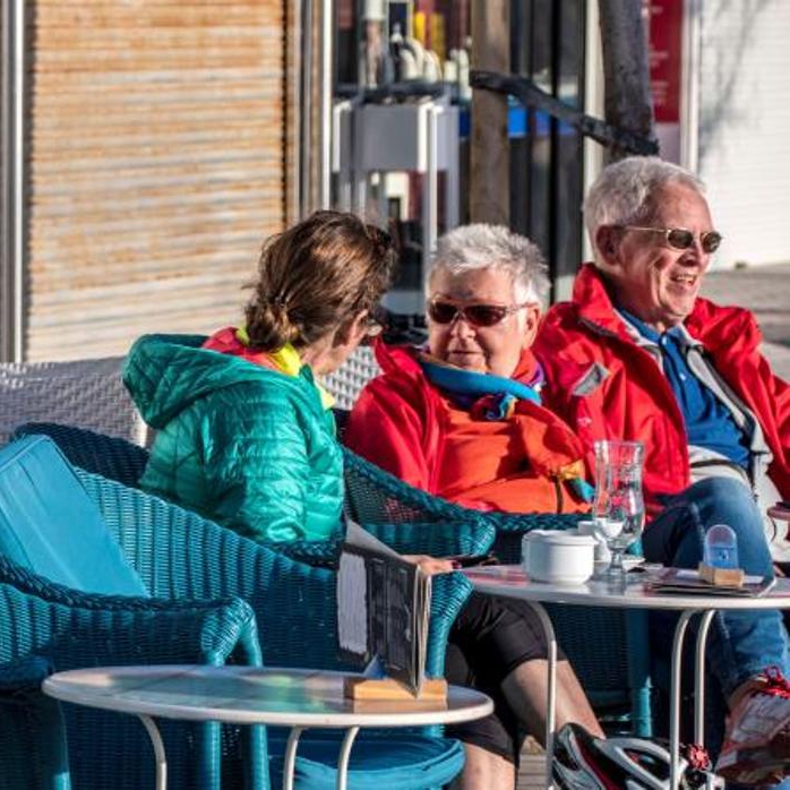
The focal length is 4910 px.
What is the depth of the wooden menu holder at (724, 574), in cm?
829.2
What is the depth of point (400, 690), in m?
6.243
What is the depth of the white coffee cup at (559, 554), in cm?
835.1
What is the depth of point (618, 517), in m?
8.601
